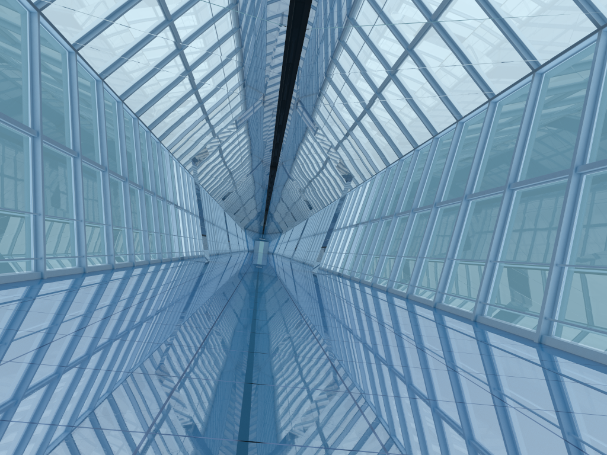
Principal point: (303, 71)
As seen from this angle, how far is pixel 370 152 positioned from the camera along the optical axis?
55.6ft

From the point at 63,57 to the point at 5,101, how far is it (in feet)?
14.9

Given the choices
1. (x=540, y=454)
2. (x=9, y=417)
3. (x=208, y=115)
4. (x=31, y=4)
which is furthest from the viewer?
(x=208, y=115)

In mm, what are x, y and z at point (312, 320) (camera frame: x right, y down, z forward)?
(105, 3055, 6154)

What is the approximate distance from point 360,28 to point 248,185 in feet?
67.0

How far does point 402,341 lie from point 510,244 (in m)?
28.3

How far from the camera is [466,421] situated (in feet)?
8.81

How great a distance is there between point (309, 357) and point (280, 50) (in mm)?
4410

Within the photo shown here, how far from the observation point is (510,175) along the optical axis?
8910mm

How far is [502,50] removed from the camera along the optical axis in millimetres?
8321

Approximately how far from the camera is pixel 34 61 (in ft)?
29.3

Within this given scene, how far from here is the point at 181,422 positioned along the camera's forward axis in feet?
7.33

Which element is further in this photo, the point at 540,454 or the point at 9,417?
the point at 540,454

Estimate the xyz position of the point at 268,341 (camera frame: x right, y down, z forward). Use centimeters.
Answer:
(-31, 239, 443)

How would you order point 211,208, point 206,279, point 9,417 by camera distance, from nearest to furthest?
point 9,417
point 206,279
point 211,208

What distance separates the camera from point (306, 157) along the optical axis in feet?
54.5

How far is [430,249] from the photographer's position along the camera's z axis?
26.9 m

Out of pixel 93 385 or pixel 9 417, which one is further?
pixel 93 385

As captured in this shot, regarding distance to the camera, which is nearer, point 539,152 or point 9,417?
point 9,417

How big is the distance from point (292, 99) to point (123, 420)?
7742 millimetres

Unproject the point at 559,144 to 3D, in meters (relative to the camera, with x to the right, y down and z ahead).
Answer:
(18.79, 5.37, 36.86)

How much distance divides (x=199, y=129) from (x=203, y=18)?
8.74 meters

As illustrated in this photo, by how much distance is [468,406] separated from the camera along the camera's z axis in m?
2.98
